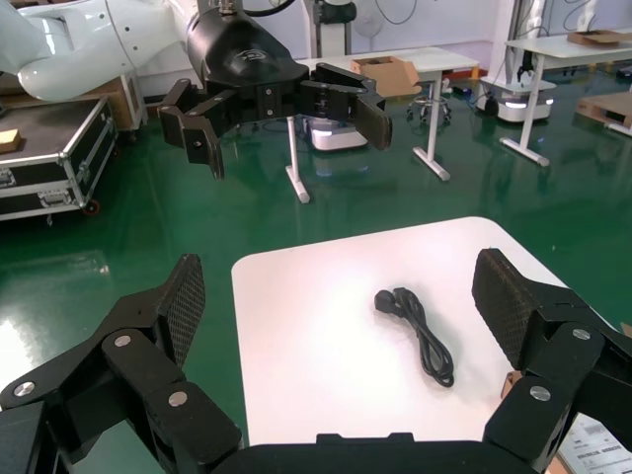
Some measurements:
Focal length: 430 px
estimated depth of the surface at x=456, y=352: 2.2 ft
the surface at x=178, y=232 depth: 7.6 ft
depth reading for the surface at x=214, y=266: 6.7 ft
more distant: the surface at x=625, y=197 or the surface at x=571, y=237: the surface at x=625, y=197
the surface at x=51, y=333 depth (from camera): 5.6 ft
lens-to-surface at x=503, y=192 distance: 8.5 ft
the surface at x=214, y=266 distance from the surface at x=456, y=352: 5.1 ft
